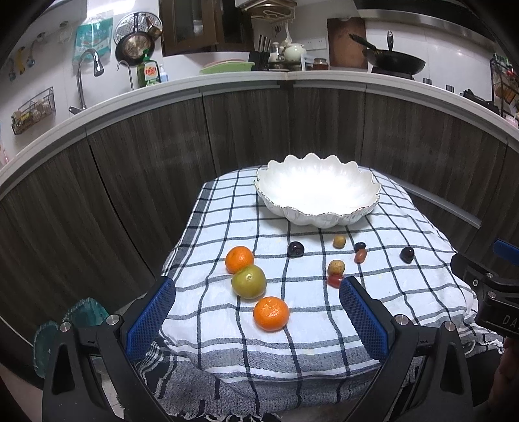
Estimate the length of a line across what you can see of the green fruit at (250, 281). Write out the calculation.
Physical size ≈ 4.6 cm
Opposite edges: (234, 291), (264, 274)
Apparent size = √((264 - 234)² + (291 - 274)²) = 34 px
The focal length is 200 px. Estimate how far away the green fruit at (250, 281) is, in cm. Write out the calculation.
Distance = focal length × physical size / apparent size = 200 × 4.6 / 34 = 27.1 cm
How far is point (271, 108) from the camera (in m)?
0.785
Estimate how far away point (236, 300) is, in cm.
27.0
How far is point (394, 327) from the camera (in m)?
0.059
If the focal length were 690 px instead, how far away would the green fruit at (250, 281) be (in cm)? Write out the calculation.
Distance = focal length × physical size / apparent size = 690 × 4.6 / 34 = 93.4 cm
